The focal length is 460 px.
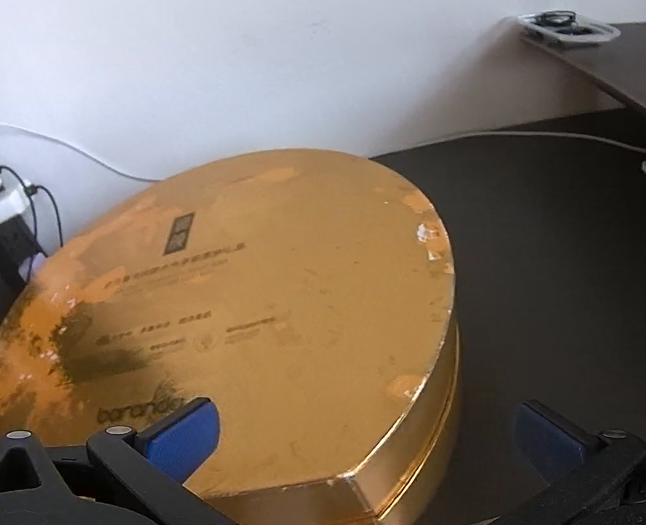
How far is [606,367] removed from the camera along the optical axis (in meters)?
0.27

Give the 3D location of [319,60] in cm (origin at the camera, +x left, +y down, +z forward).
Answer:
(0.9, -24.3, 52.5)

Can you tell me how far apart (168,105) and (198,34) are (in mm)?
101

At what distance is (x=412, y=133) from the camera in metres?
0.58

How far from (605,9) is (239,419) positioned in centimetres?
62.5

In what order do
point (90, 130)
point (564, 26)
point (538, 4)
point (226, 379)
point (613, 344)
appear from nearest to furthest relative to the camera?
point (226, 379), point (613, 344), point (564, 26), point (538, 4), point (90, 130)

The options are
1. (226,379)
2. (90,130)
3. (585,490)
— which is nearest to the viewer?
(585,490)

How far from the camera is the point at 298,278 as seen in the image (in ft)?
0.93

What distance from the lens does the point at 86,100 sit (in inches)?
21.08

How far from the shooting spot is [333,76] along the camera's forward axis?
0.54 m

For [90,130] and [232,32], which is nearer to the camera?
[232,32]

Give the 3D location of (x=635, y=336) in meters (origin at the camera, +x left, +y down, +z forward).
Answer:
(-0.226, 0.050, 0.281)

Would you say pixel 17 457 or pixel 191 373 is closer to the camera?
pixel 17 457

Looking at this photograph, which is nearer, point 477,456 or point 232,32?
point 477,456

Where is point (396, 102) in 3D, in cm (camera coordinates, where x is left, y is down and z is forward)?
(-8.8, -20.2, 55.7)

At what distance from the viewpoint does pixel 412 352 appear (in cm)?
22.4

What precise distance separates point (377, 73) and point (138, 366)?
43.6cm

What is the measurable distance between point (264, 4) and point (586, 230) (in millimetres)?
424

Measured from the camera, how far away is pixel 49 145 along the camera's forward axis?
1.858 ft

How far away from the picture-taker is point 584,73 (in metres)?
0.36

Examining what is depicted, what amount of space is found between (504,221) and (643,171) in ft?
0.62

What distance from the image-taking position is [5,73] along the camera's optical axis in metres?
0.49

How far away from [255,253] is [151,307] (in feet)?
0.26
